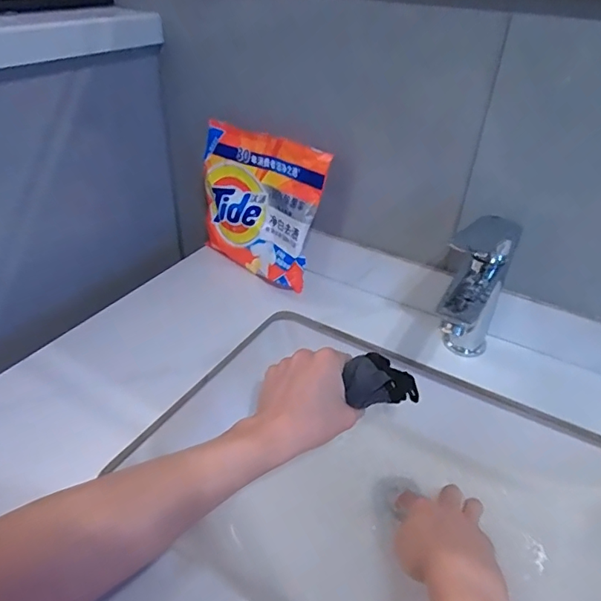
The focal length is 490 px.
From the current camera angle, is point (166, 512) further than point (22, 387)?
No

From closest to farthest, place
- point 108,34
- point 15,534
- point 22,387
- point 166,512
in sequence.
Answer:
point 15,534
point 166,512
point 22,387
point 108,34

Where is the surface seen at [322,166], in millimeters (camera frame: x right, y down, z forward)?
(25, -156, 566)

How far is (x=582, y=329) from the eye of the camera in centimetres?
54.0

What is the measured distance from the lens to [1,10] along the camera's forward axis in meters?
0.538

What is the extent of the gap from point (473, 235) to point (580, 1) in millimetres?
213

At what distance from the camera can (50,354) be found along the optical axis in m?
0.538

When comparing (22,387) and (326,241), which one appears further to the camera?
(326,241)

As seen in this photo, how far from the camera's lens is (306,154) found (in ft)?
1.858

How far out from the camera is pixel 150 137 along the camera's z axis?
2.178ft

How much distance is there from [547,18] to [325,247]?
350mm

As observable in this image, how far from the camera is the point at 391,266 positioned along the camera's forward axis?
60.9cm

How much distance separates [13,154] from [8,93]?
0.068 meters

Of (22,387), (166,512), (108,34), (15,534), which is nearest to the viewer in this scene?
(15,534)

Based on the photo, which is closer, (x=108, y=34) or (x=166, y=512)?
(x=166, y=512)

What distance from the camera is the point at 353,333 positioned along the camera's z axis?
59.1 centimetres

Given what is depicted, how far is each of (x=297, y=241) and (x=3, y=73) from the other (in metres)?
0.351

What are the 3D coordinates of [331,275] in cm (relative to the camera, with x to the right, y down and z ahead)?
(4.3, -3.5, 66.6)

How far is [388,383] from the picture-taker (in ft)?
1.472

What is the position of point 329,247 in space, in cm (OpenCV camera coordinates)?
(3.9, -7.3, 66.0)

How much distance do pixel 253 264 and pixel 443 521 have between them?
392 mm

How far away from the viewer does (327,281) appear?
66.5cm

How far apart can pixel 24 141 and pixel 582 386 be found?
67.5cm
